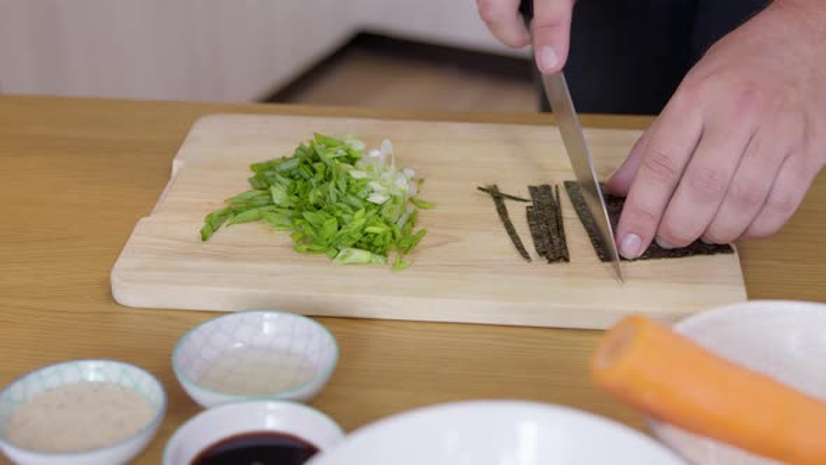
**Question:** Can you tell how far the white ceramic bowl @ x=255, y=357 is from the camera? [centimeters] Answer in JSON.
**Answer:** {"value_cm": 74.6}

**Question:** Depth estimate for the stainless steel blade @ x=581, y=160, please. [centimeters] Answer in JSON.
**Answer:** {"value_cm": 88.4}

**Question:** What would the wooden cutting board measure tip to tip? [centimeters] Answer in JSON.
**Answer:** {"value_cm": 35.5}

